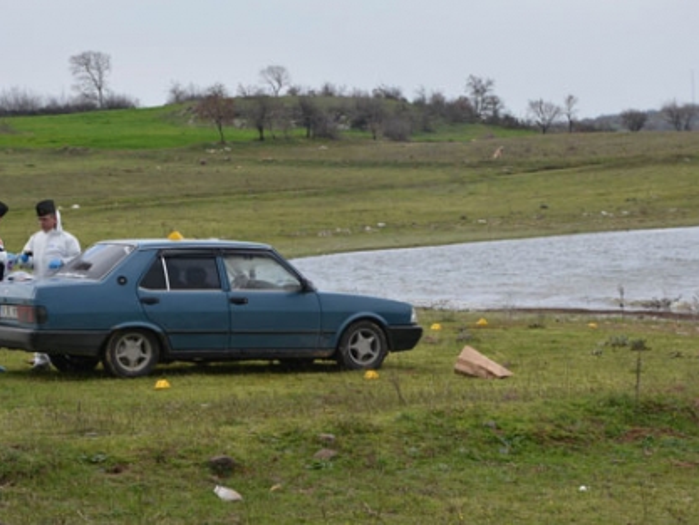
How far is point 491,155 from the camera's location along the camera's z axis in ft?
252

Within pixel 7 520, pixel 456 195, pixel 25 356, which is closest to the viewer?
pixel 7 520

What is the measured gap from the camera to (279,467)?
30.9 feet

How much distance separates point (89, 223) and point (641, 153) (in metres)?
35.4

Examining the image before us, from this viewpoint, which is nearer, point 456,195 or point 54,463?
point 54,463

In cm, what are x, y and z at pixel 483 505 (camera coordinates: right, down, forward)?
(81, 148, 859)

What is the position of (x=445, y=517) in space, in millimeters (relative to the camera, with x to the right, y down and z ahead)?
(558, 1488, 8260)

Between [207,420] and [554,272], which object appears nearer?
[207,420]

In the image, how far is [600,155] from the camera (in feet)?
245

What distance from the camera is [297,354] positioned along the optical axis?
14.7 m

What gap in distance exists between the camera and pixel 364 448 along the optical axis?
994 cm

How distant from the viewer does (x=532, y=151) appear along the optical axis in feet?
258

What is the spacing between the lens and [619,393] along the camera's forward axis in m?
11.9

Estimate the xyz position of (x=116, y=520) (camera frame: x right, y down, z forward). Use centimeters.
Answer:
(-131, 145, 799)

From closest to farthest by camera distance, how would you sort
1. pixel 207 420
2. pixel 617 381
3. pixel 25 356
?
pixel 207 420 < pixel 617 381 < pixel 25 356

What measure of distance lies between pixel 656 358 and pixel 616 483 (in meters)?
7.42

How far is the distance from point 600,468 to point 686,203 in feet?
145

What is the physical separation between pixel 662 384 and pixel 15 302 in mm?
6270

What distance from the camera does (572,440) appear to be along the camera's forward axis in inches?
420

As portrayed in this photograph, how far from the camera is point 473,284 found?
3205cm

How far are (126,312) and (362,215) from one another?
123 ft

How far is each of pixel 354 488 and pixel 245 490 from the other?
2.26 ft

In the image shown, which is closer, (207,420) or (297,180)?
(207,420)
